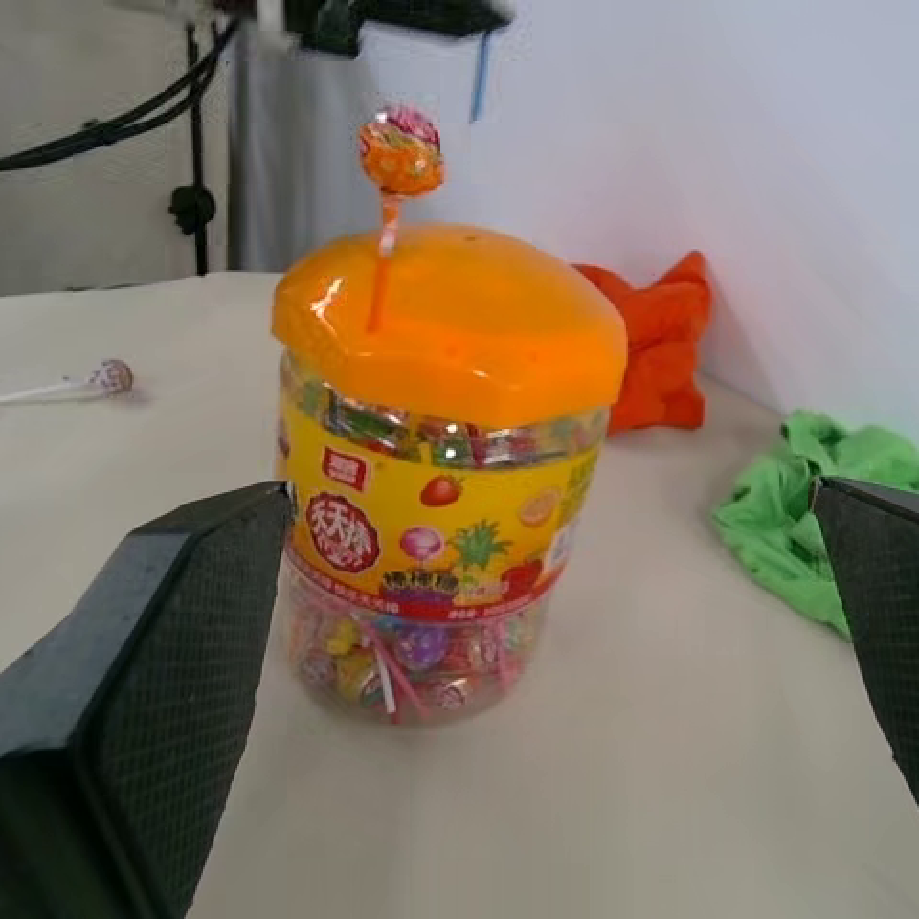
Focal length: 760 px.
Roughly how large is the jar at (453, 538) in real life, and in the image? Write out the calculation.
Real size ≈ 22.7 cm
Opposite edges: (447, 226), (457, 714)
Apparent size = sqrt((457 - 447)^2 + (714 - 226)^2) = 488 px
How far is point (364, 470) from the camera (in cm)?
29.0
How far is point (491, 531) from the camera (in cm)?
30.5
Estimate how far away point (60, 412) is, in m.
0.514
